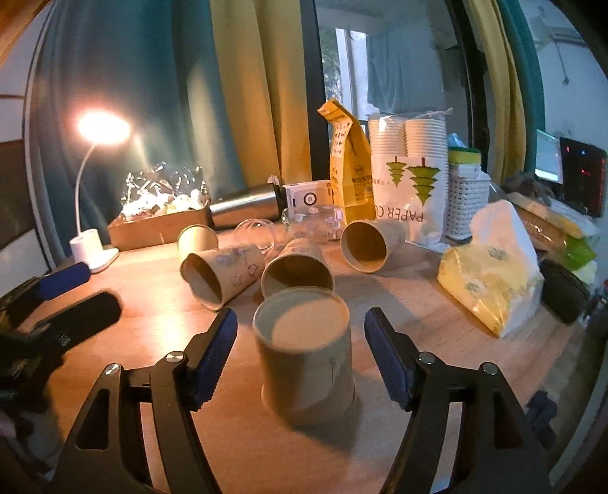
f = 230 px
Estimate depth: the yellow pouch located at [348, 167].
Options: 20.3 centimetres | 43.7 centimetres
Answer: 43.7 centimetres
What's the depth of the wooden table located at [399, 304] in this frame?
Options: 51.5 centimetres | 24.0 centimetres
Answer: 24.0 centimetres
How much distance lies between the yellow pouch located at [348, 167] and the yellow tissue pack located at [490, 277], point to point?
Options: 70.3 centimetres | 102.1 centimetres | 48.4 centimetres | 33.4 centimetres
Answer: 33.4 centimetres
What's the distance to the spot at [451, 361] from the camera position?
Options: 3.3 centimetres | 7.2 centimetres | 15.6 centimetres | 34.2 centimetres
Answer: 15.6 centimetres
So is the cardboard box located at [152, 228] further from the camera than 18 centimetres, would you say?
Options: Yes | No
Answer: Yes
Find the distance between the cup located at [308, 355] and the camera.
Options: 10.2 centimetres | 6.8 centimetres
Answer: 10.2 centimetres
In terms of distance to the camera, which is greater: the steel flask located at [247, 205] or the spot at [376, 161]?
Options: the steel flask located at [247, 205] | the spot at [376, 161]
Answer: the steel flask located at [247, 205]
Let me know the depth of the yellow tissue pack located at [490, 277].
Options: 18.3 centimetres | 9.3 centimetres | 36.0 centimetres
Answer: 18.3 centimetres
